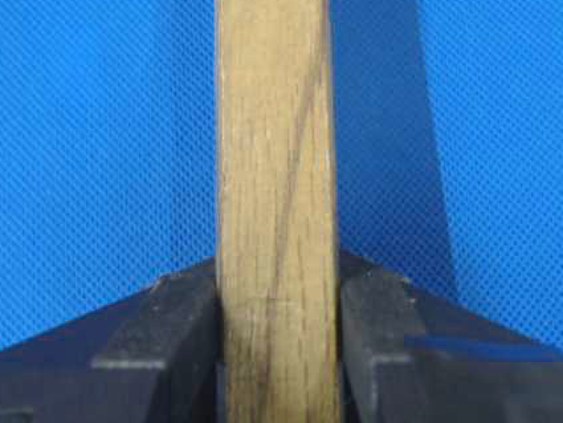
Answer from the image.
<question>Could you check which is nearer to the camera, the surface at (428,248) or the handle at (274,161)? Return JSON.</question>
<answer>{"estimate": "handle at (274,161)"}</answer>
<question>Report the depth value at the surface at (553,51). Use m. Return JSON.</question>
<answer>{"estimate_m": 0.155}</answer>
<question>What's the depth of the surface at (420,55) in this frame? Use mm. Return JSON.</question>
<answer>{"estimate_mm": 156}</answer>
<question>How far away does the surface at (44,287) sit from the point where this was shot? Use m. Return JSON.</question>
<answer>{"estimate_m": 0.149}</answer>
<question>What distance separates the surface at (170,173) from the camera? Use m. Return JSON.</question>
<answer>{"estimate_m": 0.149}</answer>
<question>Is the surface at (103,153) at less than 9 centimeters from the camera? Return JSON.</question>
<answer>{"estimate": false}</answer>
